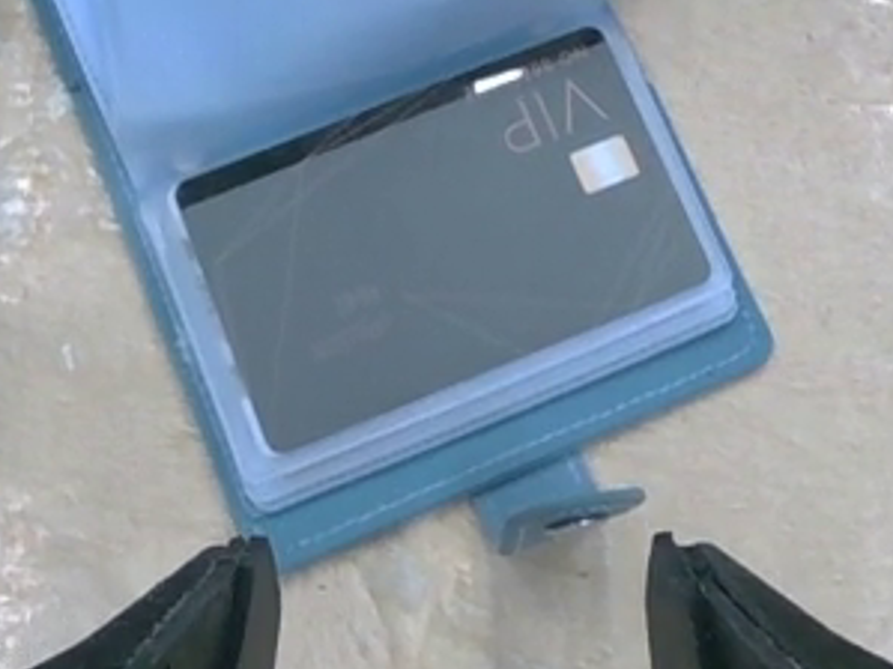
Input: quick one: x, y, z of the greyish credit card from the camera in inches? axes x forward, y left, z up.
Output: (9.4, 0.2, 0.4)
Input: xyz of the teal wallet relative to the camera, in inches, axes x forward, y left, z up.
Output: (9.5, 1.7, 1.9)
